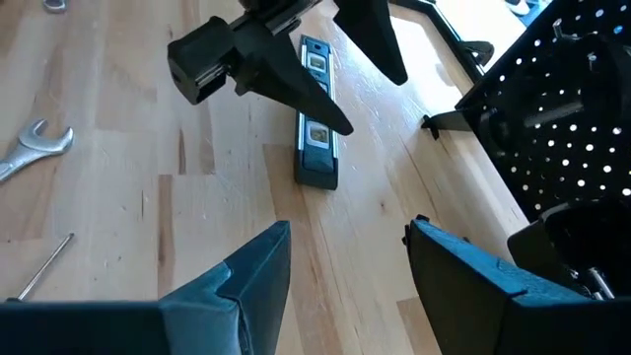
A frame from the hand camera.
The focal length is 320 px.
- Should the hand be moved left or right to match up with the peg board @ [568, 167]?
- right
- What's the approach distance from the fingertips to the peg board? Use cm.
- roughly 21.5 cm
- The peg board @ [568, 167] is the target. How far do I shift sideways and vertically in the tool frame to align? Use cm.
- right: 24.4 cm, down: 4.8 cm
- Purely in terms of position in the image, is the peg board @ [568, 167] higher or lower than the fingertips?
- higher
